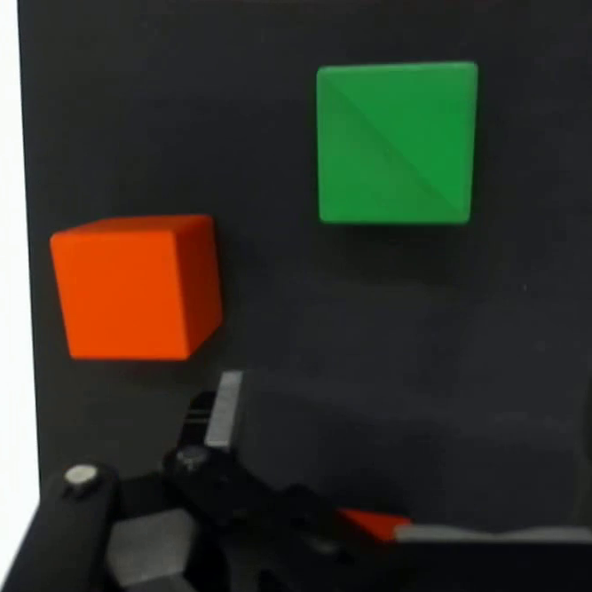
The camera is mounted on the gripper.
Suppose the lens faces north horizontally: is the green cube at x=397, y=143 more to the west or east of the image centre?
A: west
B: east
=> B
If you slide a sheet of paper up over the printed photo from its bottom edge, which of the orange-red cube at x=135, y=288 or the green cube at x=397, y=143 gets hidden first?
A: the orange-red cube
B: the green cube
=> A
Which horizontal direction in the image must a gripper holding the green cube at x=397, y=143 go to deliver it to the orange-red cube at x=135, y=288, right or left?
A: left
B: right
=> A
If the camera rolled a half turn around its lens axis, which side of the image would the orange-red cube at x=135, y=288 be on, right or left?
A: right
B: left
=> A
